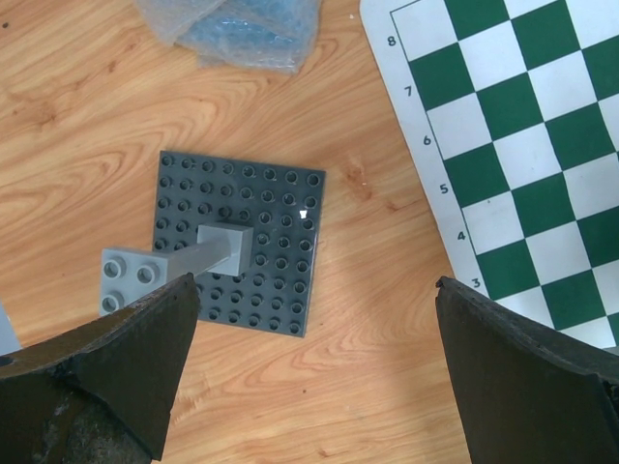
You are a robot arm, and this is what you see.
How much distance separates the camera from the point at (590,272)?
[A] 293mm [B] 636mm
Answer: [A] 293mm
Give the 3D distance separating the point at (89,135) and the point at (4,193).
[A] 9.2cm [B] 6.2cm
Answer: [A] 9.2cm
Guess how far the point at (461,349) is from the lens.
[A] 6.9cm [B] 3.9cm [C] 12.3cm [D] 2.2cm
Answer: [C] 12.3cm
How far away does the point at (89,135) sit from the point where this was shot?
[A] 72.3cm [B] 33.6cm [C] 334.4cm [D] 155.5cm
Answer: [B] 33.6cm
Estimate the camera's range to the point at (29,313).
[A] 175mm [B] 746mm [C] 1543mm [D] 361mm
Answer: [D] 361mm
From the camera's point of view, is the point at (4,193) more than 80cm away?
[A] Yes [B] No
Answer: [B] No
